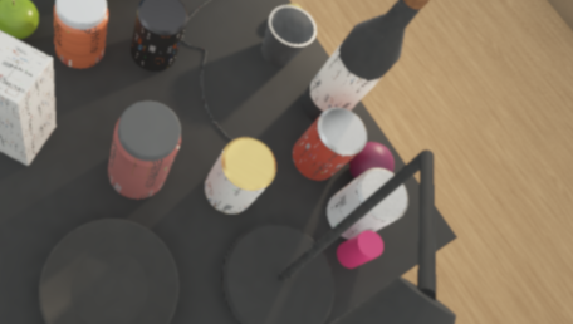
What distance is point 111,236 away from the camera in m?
0.73

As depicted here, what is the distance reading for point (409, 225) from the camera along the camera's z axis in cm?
90.8

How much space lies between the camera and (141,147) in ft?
2.10

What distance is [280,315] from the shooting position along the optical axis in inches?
30.14

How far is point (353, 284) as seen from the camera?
2.751ft

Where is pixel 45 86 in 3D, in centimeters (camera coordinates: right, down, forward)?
(-28.8, -9.0, 63.3)

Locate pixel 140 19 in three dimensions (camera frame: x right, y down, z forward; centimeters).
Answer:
(-20.7, -20.1, 75.7)

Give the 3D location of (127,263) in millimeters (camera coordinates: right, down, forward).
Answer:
(-211, 133, 732)

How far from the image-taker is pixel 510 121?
2096 millimetres

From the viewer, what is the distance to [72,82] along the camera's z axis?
2.626 ft

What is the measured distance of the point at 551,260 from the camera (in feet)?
6.29

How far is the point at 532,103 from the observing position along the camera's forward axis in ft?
7.10

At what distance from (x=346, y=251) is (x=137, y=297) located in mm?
295
